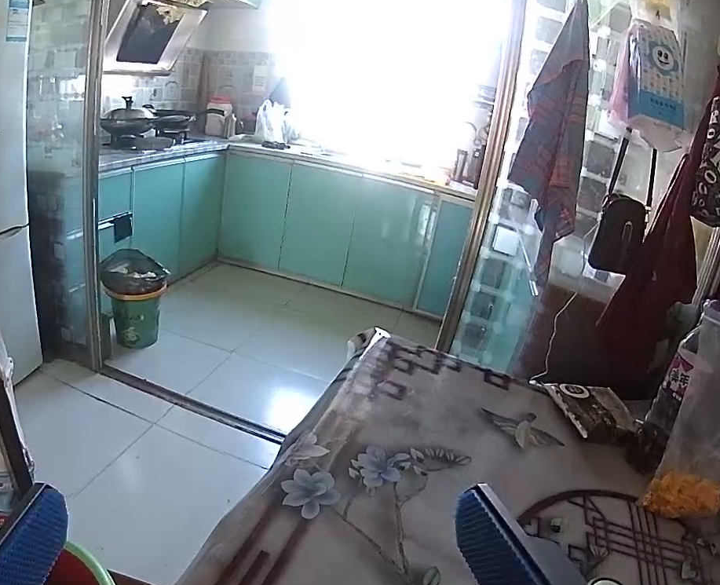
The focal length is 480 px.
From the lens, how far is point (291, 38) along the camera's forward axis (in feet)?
9.640

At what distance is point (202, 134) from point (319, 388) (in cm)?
193.7

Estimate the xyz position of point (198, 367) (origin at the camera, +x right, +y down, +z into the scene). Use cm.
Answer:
(-66.0, 30.5, 188.1)

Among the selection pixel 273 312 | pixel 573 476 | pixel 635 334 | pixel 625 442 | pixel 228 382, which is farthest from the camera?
pixel 273 312

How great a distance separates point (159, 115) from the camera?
236.6 cm

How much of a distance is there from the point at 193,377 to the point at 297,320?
751mm

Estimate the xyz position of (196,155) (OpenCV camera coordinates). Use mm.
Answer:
(-848, -764, 2436)

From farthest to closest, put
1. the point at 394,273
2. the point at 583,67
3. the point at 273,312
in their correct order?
the point at 394,273, the point at 273,312, the point at 583,67

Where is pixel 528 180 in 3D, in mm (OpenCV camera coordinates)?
(399, -264, 1065)

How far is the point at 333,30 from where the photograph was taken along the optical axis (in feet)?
9.372

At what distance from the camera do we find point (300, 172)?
2695 millimetres

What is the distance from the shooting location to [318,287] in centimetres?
289.5

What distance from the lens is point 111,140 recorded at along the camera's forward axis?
215.5 centimetres

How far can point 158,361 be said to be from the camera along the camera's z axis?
1.858m

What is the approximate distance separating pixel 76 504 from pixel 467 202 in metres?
2.223

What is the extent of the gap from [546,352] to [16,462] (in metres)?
1.204

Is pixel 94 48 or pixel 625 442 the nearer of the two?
pixel 625 442

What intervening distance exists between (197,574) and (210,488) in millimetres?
1078

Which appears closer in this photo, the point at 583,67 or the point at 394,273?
the point at 583,67

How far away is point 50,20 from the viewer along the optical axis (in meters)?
1.261

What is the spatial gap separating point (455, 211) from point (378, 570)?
2302mm

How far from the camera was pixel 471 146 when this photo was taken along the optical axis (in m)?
2.858

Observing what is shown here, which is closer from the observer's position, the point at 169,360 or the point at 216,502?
the point at 216,502
